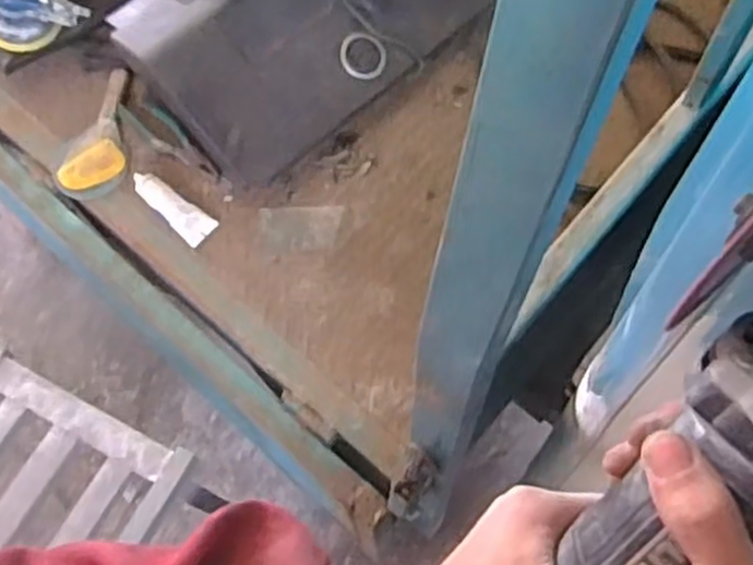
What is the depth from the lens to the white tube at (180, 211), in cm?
124.1
